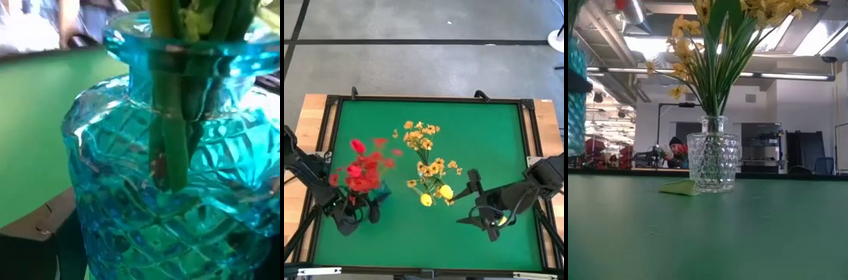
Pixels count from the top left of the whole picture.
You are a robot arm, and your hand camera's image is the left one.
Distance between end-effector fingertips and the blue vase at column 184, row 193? 0.052 metres.
